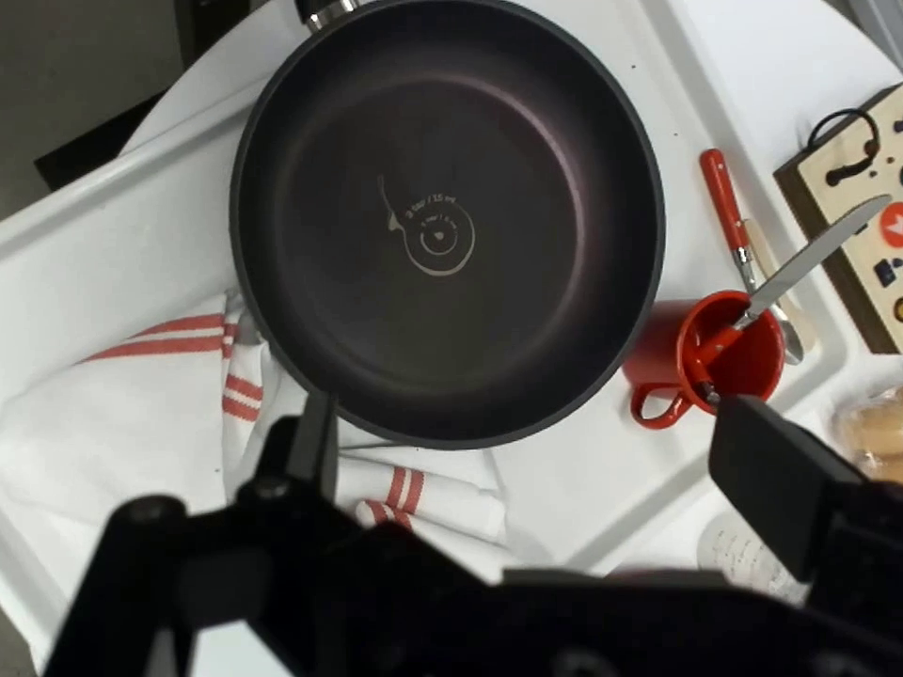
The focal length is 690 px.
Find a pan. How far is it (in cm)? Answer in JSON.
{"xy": [448, 200], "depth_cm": 50.4}
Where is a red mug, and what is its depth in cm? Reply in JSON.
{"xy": [686, 322], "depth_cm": 46.9}
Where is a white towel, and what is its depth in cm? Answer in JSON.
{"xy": [130, 426], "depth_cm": 42.8}
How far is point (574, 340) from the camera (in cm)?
51.3
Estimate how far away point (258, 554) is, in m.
0.109
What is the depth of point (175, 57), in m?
1.260
